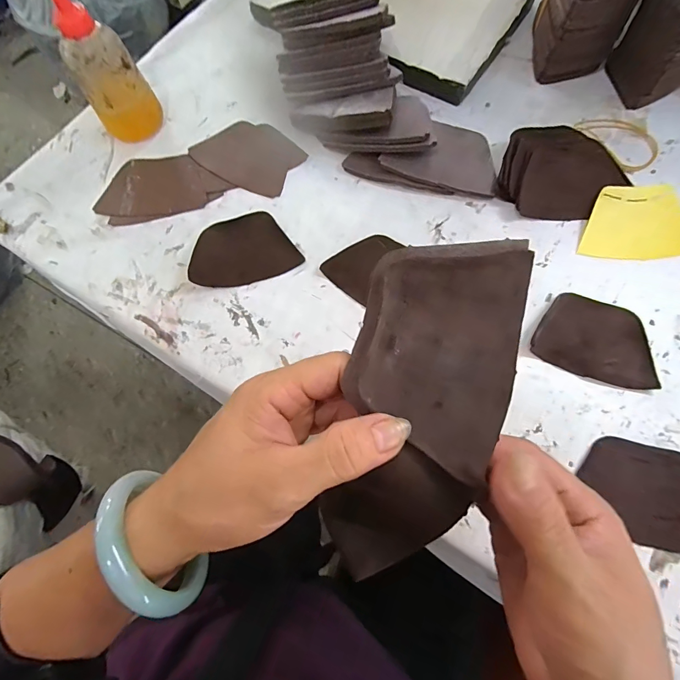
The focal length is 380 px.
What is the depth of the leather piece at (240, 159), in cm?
42.4
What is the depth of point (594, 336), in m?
0.326
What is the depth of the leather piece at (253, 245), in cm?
37.4
